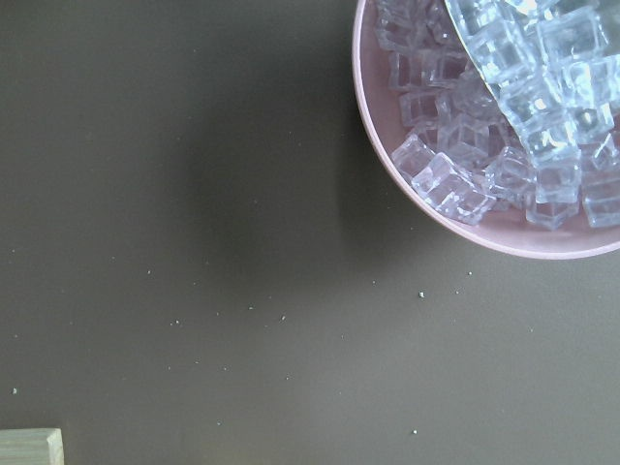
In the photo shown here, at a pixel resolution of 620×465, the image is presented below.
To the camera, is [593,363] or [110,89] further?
[593,363]

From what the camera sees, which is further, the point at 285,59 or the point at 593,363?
the point at 593,363

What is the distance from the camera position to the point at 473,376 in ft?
1.059

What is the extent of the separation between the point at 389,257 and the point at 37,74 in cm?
26.9

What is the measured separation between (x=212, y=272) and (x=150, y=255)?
0.044m

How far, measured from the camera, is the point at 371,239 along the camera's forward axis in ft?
1.030

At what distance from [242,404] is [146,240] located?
0.438 feet

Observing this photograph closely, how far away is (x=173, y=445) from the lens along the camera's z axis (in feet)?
1.043

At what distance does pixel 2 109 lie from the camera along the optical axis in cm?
29.9

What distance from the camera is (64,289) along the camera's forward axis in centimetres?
30.8

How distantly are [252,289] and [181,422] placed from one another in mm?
108

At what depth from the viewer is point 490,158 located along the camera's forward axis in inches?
10.12

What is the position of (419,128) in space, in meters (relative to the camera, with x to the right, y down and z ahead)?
(0.068, -0.064, 0.280)

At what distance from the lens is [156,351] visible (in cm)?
31.3

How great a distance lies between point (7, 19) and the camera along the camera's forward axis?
0.296m

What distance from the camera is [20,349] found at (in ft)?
1.014

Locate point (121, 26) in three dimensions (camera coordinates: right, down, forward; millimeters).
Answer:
(-127, -137, 299)

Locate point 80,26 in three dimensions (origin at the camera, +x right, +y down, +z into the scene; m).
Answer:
(-0.154, -0.136, 0.298)

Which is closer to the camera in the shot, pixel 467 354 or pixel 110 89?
pixel 110 89

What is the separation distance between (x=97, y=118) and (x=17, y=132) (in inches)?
2.12

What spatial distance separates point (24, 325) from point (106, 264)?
0.232 ft
